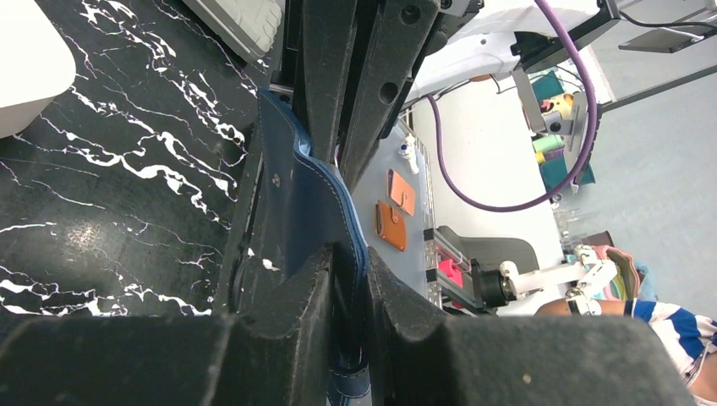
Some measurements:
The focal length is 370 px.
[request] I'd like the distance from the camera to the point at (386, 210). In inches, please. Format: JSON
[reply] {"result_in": 29.6}
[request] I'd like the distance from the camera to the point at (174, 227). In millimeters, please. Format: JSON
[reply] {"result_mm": 372}
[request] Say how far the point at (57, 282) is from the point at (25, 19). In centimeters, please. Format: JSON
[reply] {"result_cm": 18.8}
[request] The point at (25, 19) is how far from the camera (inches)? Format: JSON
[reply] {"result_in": 9.6}
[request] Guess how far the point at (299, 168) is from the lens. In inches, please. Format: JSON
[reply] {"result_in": 6.1}
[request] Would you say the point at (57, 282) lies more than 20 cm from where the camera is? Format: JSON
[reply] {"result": true}
